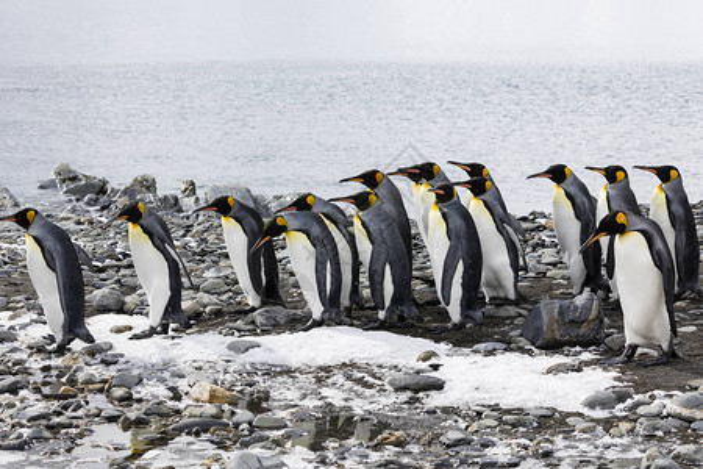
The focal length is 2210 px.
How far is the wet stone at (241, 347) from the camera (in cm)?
1170.3
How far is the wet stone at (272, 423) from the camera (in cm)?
954.7
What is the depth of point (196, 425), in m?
9.508
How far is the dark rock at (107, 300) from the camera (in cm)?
1384.0
